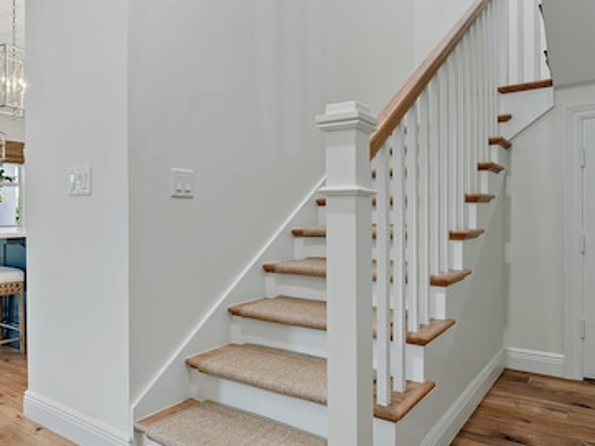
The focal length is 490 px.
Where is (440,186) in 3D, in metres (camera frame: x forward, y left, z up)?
(2.03, -0.59, 0.15)

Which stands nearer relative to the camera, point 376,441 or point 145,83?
point 376,441

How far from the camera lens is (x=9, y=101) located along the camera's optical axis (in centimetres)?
384

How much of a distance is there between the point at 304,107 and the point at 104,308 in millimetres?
1583

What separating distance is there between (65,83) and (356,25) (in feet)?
6.68

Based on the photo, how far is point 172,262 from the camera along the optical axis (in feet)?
6.75

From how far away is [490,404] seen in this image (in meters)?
2.49

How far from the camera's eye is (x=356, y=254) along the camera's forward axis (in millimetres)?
1323

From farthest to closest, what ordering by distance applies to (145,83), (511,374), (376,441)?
1. (511,374)
2. (145,83)
3. (376,441)

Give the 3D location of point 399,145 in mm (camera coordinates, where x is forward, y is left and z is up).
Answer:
(1588, -331, 250)

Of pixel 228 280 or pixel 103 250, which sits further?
pixel 228 280

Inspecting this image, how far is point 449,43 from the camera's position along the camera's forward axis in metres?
1.99

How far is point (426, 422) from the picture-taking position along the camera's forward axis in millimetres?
1807

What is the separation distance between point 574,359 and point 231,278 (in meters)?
2.03

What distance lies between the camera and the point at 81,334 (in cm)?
208

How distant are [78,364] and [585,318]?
2.67 meters

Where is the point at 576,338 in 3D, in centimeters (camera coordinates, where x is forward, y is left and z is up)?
(281, -160, -66)

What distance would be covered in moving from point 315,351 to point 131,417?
2.55 feet

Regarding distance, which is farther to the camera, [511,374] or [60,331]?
[511,374]

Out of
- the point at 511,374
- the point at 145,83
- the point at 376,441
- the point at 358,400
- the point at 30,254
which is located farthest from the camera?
the point at 511,374

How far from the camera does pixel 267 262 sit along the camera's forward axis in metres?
2.59

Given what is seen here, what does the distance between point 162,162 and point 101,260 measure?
0.46m

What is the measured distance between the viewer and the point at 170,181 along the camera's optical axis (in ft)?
6.67
